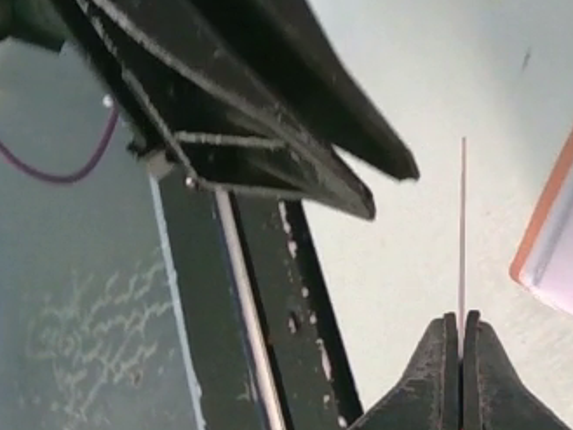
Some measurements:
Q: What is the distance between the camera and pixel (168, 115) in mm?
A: 272
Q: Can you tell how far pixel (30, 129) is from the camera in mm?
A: 834
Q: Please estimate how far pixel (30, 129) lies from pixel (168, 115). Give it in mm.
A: 602
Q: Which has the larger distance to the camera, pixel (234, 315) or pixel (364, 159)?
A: pixel (234, 315)
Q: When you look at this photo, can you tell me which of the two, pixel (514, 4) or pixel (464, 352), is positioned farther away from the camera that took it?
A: pixel (514, 4)
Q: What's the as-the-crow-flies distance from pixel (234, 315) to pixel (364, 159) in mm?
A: 257
